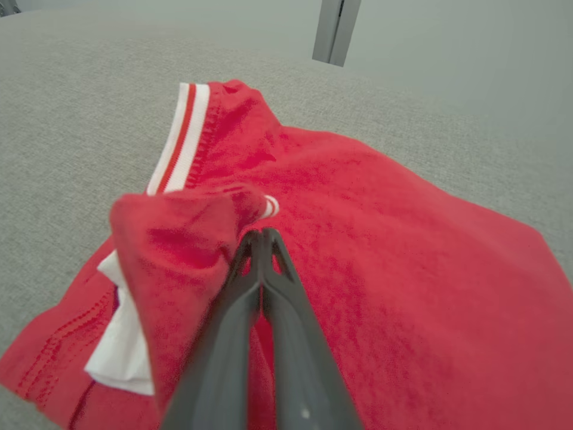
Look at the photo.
Looking through the camera, the point at (x=365, y=45) is about 24.6 inches away.
Behind the point at (x=128, y=111), at a greater camera distance, sits the point at (x=37, y=25), by 4.4 inches.
In camera coordinates, the point at (x=515, y=66) has a depth of 22.4 inches.
Looking at the point at (x=434, y=100) and the point at (x=502, y=97), the one further back is the point at (x=502, y=97).
The point at (x=15, y=320) lies at a distance from the point at (x=515, y=66) of about 30.3 inches.
In this image, the depth of the point at (x=15, y=320) is roughly 4.6 inches.
Measured in 3D, the distance from the point at (x=365, y=45) to the point at (x=37, y=25) is 22.4 inches.
distance from the point at (x=128, y=111) to the point at (x=434, y=100) is roughly 11.4 inches
